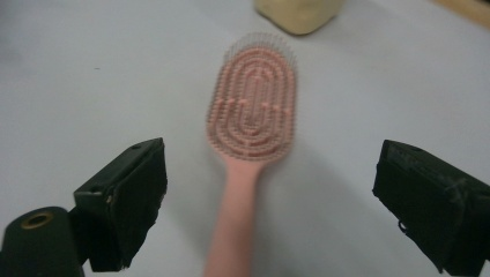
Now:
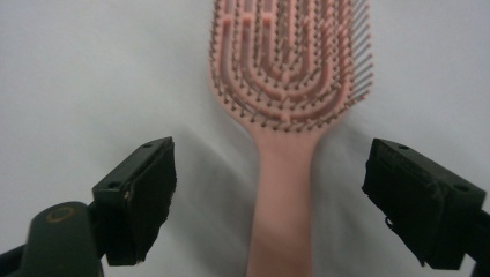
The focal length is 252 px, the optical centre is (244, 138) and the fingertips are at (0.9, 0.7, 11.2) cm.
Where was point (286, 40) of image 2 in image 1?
[252, 114]
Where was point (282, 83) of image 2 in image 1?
[246, 136]
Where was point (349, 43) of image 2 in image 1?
[291, 119]
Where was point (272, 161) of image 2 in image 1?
[232, 176]
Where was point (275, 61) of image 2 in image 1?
[244, 124]
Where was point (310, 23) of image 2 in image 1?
[267, 106]
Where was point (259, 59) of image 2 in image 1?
[235, 123]
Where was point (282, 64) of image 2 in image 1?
[248, 126]
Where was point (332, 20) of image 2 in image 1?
[281, 105]
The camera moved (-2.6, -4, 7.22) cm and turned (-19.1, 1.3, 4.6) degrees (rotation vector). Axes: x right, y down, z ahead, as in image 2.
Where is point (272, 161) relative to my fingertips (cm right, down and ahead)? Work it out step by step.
Match in image 1: (232, 176)
Lens distortion: small
With the camera's turn undone = (232, 176) rotated by (19.1, -1.3, -4.6) degrees = (226, 92)
Shift in y = 92 − 161 = -69 px
Pixels from centre = 92 − 138 = -46 px
Depth = (focal length × move down − pixels from centre × move ahead) / shift = (252 × (-4) − (-46) × 7.22) / (-69) = (-1008 − (-332.12)) / (-69) = -675.88 / (-69) = 9.8 cm
Right of the camera = (x − centre x) × depth / focal length = (272 − 244) × 9.8 / 252 = 1.1 cm
Down from the camera = (y − centre y) × depth / focal length = (161 − 138) × 9.8 / 252 = 0.9 cm
From the fingertips = (right, down, depth) − fingertips = (1.1, 0.9, 9.8) − (0.9, 0.7, 11.2) = (0.2, 0.2, -1.4) cm
Would the fingertips close on that exact spot? yes
